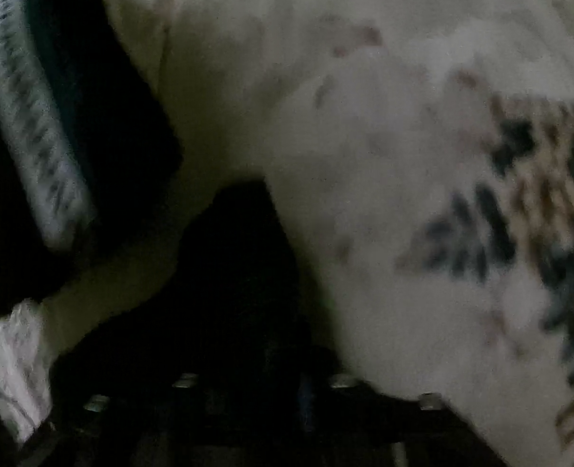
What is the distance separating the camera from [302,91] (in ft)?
0.438

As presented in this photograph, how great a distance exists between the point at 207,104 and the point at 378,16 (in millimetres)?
107

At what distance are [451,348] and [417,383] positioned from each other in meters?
0.020

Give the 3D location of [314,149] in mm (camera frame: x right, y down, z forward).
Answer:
(13, -39, 132)

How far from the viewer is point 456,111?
0.110 m

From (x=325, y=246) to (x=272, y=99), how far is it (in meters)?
0.078

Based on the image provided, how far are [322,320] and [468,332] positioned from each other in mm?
64

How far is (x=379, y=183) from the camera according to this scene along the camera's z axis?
4.78 inches

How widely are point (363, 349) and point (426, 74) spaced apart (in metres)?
0.127

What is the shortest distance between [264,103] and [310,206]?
0.059 metres

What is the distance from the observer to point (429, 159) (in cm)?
11.4

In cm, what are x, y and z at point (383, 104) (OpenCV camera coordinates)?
(4.5, -5.9, 12.1)

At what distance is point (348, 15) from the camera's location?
0.402ft

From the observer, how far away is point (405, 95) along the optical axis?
11.7 centimetres

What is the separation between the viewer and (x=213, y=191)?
0.146 m

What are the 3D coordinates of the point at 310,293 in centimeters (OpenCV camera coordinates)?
(1.0, 2.5, 12.5)

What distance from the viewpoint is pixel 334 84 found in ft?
0.420

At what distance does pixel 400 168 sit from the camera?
119 mm
